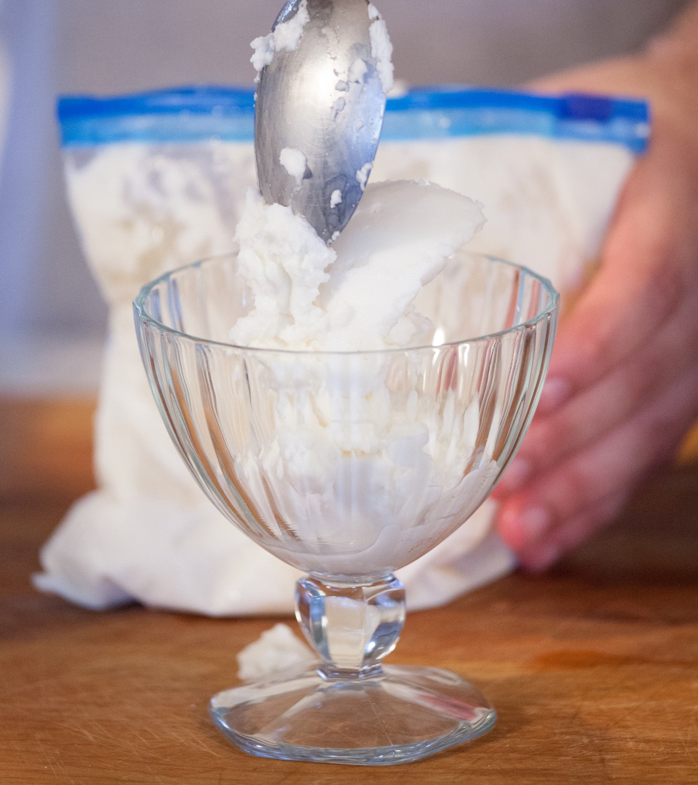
Is the fluted glass bowl near (x=350, y=483) at less than 50 cm from the camera? Return a boolean. true
How far is the glass cup base from me, looking through this camera? approx. 36.3 cm
How far does the camera sit from the spot at (x=309, y=463)? approx. 33.4 cm
How far from the camera would you say the ice cream inside bag near (x=194, y=210) is? approx. 46.1 cm
At what distance from the camera does the scoop of ice cream near (x=348, y=270) appear? approx. 34.6 cm
Is the distance from the camera to the spot at (x=285, y=654) smaller than the distance from the camera to the white ice cream near (x=347, y=400)? Return a boolean. false
From the camera's point of view, which is nearer: the spot at (x=625, y=637) or the ice cream crumb near (x=380, y=48)? the ice cream crumb near (x=380, y=48)
Is distance camera to the spot at (x=26, y=531) smaller than 38 cm? Return a boolean. false
